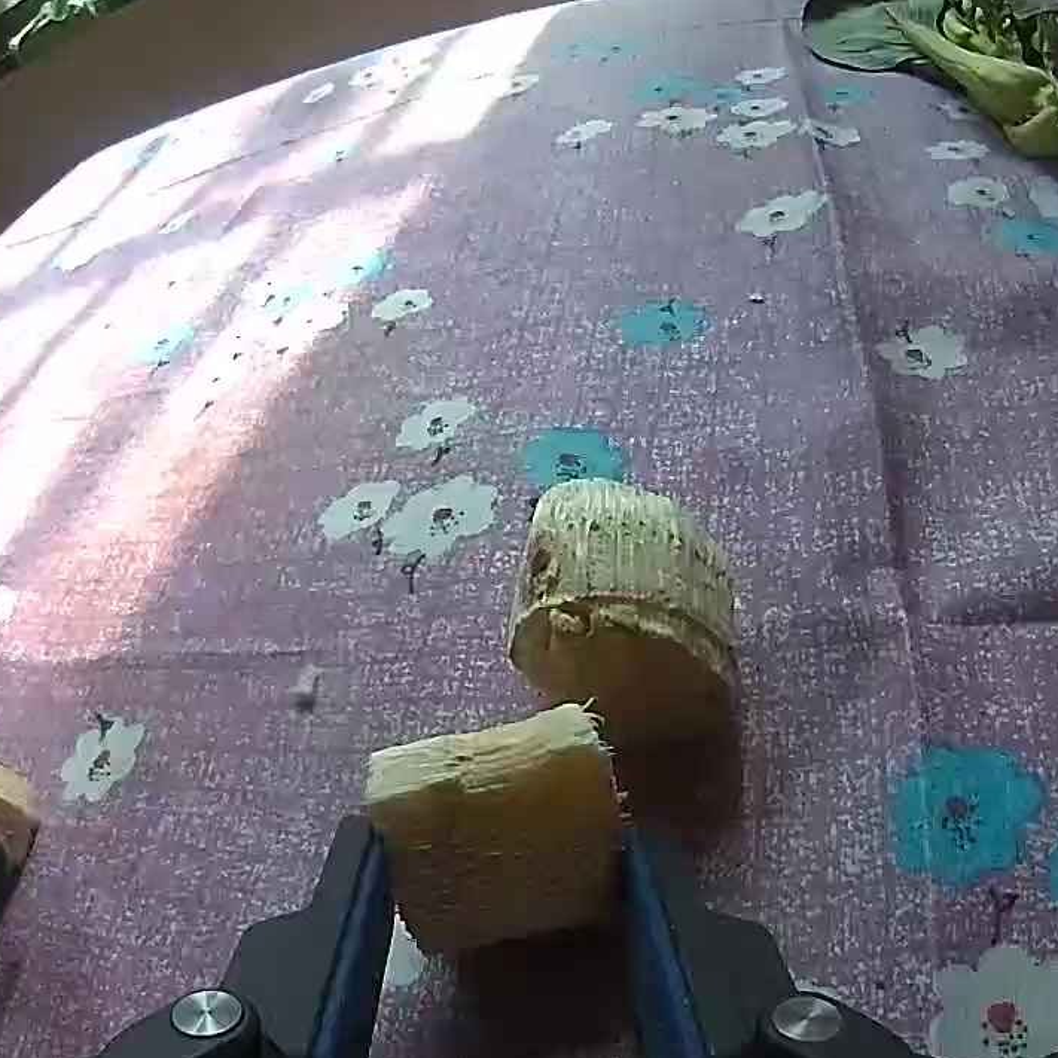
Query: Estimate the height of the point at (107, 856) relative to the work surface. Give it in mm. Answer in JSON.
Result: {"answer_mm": 0}
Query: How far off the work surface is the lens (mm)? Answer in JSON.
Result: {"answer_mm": 128}
